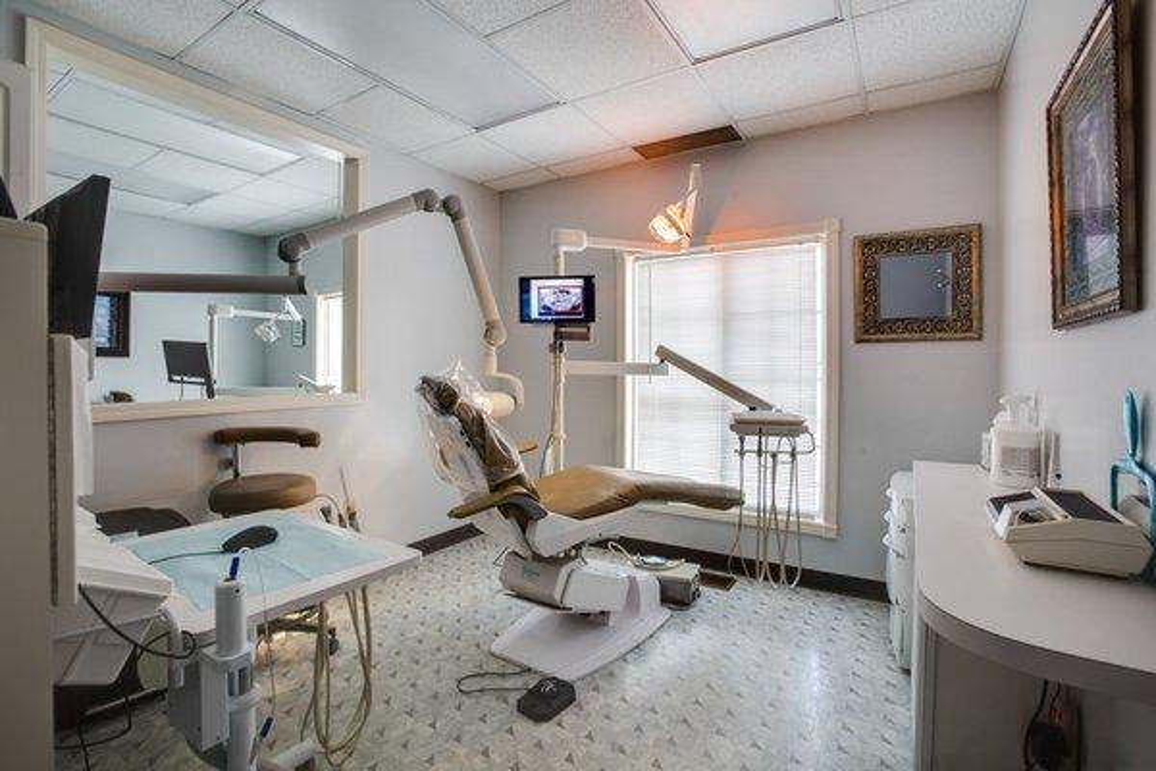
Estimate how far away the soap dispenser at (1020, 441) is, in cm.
170.7
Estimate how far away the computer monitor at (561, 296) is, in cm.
265.0
